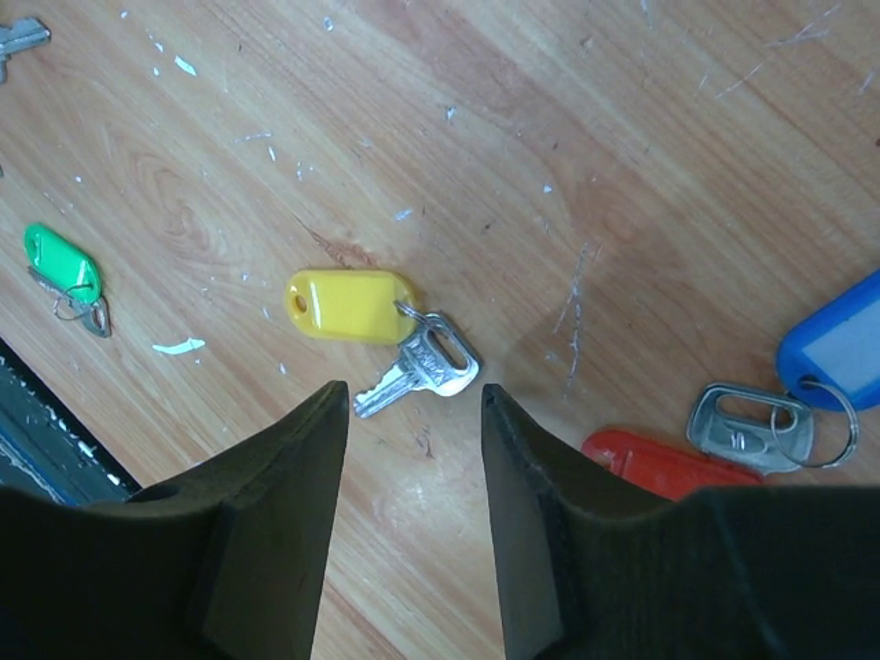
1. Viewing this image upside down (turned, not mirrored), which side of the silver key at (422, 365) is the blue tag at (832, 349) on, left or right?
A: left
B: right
A: left
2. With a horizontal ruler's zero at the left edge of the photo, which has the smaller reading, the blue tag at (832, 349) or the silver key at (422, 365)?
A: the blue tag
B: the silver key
B: the silver key
